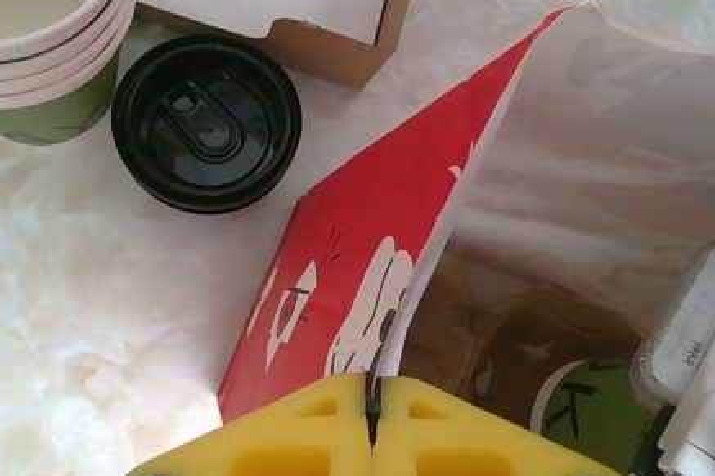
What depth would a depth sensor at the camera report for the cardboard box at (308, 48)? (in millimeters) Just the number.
336
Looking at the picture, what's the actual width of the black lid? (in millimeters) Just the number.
89
